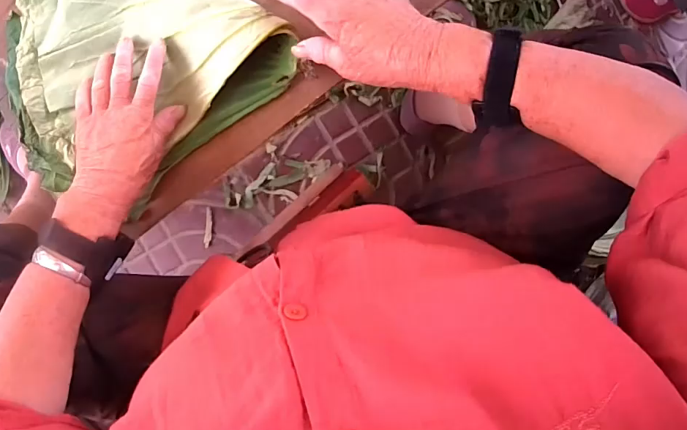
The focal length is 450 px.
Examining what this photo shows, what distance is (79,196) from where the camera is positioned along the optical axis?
316 mm

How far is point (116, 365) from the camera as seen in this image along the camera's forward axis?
359 mm

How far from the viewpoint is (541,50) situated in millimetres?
269

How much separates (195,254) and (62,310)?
16.57 inches

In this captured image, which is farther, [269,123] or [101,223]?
[269,123]

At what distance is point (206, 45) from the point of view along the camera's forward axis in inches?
14.25

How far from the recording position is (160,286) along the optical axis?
403mm

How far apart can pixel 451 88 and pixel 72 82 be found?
0.353 metres

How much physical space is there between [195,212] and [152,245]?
9.4cm

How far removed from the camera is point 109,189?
1.067ft

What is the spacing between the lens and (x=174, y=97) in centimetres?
38.6

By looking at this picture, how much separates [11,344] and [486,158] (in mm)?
425

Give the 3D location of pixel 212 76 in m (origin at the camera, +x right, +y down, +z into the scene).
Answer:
(-0.113, -0.122, 0.370)

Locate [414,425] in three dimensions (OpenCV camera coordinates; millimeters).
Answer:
(41, 106, 211)

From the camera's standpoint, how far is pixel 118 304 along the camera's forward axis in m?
0.379

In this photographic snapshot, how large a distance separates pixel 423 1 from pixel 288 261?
0.939 feet

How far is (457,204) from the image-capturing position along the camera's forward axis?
1.339 feet

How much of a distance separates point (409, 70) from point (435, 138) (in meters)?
0.423

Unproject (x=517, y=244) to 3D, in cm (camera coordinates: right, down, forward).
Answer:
(15.5, 2.8, 37.8)
